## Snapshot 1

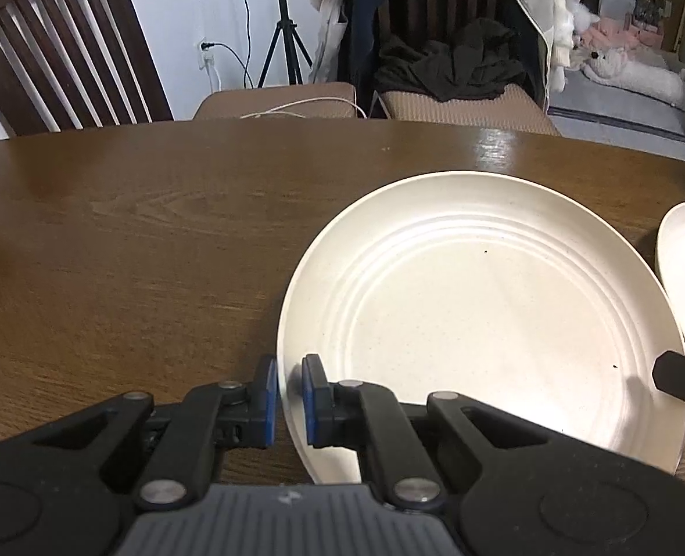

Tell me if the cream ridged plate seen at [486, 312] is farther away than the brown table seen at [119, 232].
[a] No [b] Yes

a

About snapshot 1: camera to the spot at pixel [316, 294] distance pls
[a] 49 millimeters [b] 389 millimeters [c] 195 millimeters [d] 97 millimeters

c

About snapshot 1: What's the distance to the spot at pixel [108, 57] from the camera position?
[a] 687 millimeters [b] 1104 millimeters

a

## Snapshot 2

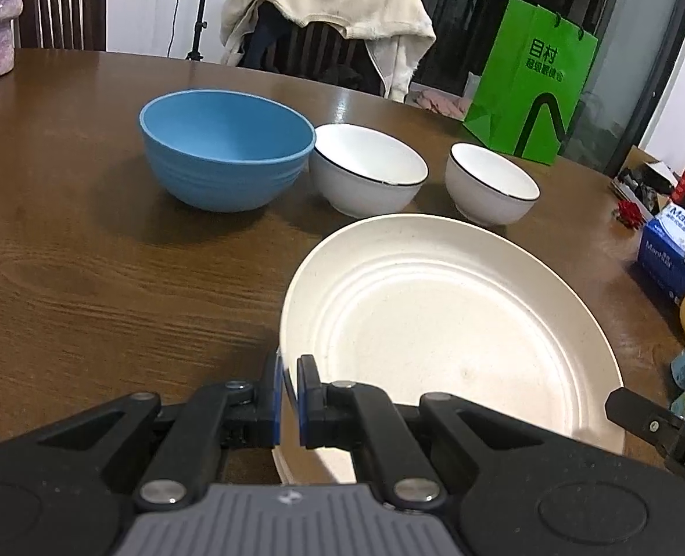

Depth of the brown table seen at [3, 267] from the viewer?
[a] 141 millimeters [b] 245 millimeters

b

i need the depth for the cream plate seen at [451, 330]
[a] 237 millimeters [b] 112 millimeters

a

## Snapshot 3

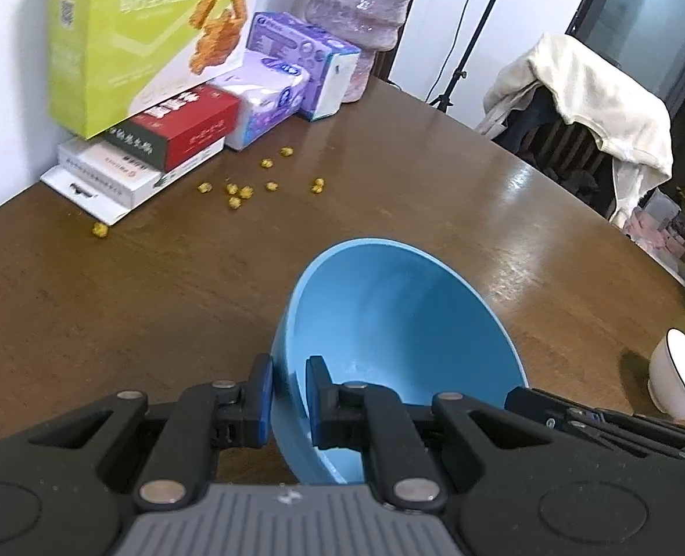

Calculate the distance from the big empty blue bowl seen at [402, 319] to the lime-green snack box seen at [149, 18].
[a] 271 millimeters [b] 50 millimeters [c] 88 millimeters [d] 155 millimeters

a

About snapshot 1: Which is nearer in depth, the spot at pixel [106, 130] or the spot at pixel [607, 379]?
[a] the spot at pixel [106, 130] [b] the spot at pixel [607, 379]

b

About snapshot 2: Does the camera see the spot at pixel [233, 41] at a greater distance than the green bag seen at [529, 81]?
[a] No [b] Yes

b

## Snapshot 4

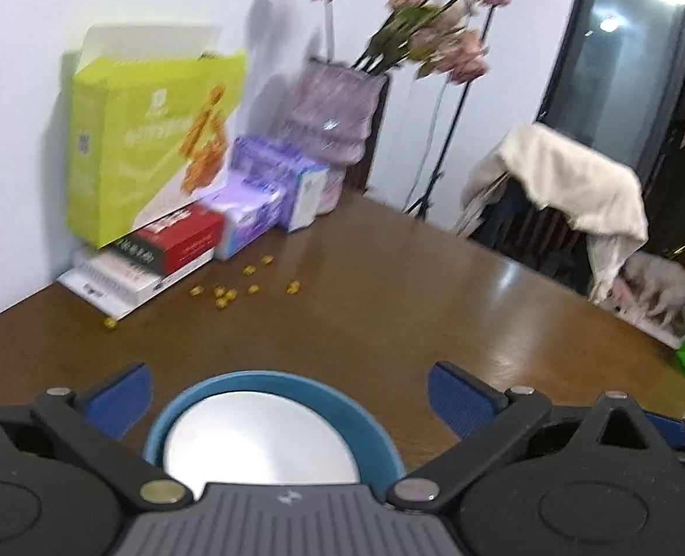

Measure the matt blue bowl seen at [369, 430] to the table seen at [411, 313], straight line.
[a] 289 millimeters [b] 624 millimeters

a

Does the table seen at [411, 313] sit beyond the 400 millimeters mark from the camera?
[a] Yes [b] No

a

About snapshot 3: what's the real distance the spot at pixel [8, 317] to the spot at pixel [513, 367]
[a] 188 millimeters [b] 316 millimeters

b

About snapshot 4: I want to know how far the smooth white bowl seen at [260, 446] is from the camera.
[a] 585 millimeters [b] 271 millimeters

b

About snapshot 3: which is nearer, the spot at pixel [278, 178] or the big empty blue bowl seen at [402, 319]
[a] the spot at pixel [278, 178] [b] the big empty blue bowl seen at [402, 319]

b

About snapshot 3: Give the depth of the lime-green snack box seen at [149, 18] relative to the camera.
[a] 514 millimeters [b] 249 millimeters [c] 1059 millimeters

b

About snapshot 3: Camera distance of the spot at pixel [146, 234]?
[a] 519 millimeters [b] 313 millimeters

b

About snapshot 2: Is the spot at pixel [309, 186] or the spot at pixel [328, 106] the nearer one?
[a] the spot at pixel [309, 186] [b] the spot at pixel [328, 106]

a

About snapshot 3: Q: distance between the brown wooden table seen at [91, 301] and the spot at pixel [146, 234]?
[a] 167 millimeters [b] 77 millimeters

b

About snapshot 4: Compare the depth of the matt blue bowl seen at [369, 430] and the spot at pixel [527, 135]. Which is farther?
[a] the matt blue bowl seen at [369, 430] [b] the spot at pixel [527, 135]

b

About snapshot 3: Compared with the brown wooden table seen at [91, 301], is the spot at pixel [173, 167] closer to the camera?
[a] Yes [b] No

b

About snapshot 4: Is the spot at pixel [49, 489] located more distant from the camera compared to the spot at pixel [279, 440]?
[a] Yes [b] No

b

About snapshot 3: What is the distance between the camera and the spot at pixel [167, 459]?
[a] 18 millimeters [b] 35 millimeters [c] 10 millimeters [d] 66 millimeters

d

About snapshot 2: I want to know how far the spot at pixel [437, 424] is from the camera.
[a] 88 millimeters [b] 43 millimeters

a

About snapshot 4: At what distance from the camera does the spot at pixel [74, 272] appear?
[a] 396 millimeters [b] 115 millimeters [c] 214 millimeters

a

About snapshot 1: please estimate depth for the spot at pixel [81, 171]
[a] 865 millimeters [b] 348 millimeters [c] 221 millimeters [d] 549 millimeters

b

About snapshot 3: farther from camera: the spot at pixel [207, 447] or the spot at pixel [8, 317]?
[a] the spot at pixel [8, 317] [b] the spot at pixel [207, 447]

a

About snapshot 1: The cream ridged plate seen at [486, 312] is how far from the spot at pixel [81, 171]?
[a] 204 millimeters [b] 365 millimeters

b

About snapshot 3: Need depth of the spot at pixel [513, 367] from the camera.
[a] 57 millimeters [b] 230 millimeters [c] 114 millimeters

b

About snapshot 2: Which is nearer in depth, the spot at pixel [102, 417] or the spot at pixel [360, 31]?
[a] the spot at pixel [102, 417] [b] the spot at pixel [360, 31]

a

